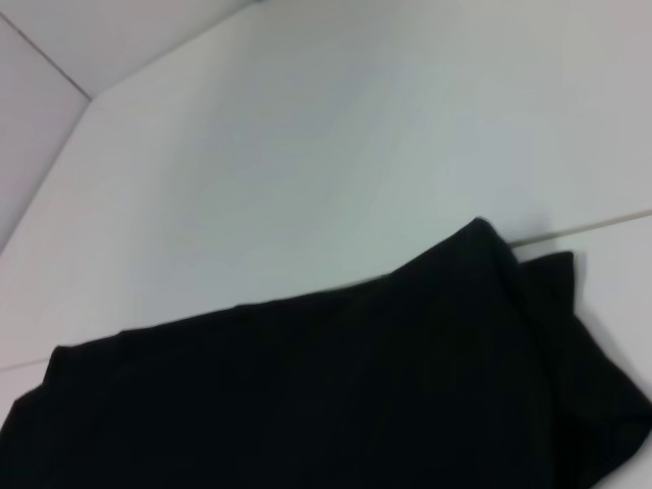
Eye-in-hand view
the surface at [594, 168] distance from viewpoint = 400 mm.
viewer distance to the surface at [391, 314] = 409 mm.
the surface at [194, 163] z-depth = 754 mm.
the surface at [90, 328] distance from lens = 655 mm.
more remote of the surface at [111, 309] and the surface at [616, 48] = The surface at [111, 309].
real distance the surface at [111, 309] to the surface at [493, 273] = 431 mm.
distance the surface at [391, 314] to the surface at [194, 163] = 428 mm.
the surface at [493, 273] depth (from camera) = 382 mm.
